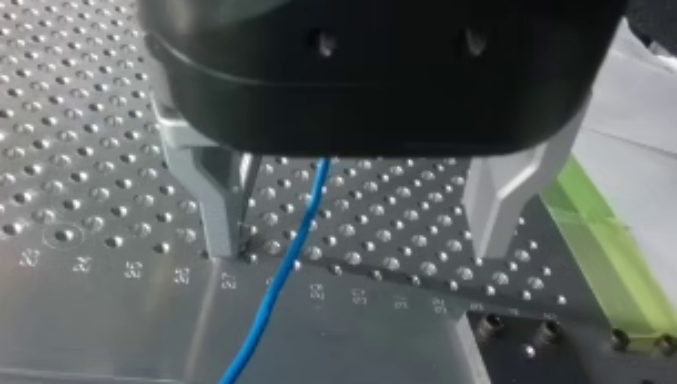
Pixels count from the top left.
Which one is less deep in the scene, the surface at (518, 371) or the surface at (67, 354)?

surface at (67, 354)

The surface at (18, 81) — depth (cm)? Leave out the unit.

35.2

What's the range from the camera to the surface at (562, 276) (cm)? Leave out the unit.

36.3

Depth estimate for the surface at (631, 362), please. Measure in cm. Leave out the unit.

32.7

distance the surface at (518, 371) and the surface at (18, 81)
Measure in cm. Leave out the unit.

28.8

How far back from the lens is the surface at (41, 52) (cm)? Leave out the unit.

38.0

